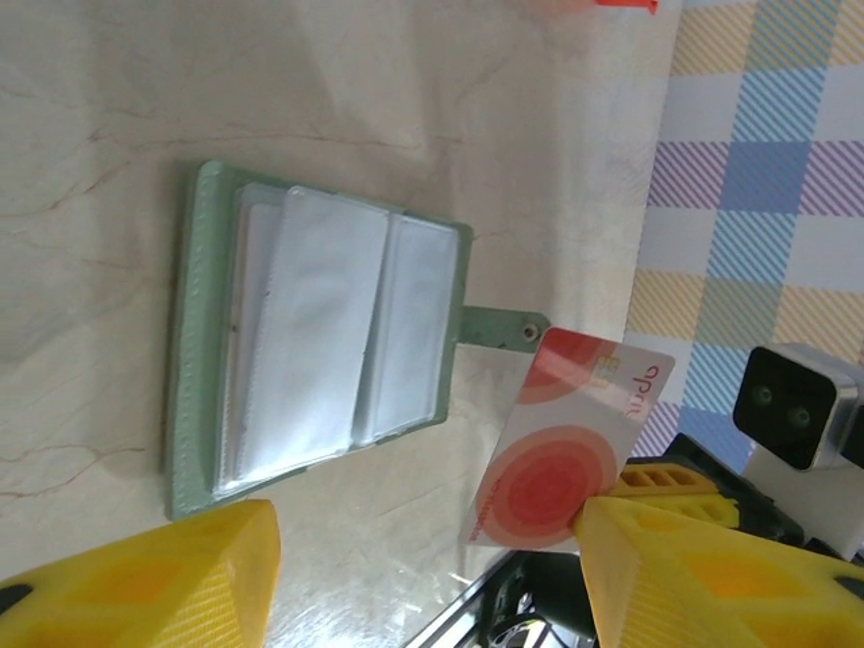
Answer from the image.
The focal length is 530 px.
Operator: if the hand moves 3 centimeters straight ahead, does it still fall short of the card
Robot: Yes
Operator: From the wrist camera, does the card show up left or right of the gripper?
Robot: right
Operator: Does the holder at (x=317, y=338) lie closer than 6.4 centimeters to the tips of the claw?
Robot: No
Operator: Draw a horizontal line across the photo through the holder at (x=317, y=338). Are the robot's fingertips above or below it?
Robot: Below
